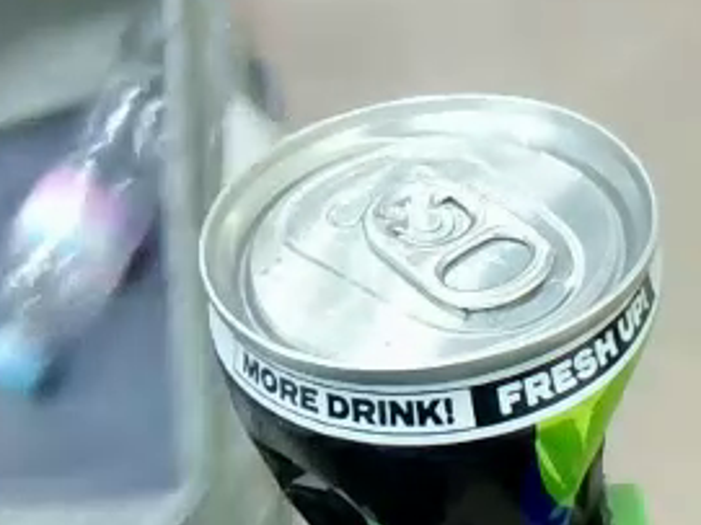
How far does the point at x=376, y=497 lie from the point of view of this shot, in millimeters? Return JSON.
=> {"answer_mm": 102}
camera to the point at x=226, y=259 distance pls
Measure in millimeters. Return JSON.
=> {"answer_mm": 104}
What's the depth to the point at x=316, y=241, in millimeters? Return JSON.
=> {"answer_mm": 104}
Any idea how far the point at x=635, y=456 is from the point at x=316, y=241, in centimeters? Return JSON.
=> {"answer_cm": 30.5}
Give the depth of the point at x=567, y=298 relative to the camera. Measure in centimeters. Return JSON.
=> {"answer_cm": 9.1}
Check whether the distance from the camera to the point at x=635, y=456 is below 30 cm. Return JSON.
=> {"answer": false}
